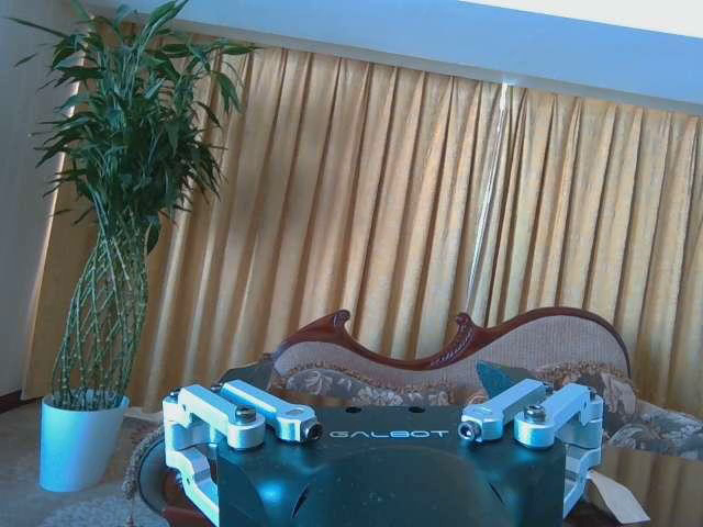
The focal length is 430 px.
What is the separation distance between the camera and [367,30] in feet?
7.035

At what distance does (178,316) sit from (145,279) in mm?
637

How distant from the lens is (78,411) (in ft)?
6.006

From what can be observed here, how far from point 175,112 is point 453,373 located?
1752mm

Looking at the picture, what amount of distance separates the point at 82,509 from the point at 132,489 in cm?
83.2

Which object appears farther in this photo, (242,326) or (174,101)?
(242,326)

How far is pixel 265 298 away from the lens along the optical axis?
2599 millimetres

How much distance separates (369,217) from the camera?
2.578 meters

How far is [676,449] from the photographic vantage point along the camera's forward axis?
1.349 metres

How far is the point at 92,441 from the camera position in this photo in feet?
5.883

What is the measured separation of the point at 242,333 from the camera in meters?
2.594

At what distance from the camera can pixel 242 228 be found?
2.586 metres

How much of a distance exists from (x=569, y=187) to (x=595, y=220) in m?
0.256

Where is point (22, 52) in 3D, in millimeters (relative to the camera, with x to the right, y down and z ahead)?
(-1651, -1085, 2151)

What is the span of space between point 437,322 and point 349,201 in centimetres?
88.5

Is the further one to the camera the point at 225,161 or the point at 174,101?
the point at 225,161

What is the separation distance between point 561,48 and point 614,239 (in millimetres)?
1193

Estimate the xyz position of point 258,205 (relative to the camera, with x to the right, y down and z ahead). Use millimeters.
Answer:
(-564, -378, 2589)

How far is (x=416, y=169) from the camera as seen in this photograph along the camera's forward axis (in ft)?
8.523

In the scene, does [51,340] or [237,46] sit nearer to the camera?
[237,46]

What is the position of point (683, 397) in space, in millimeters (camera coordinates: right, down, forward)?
(1979, 772, 2565)
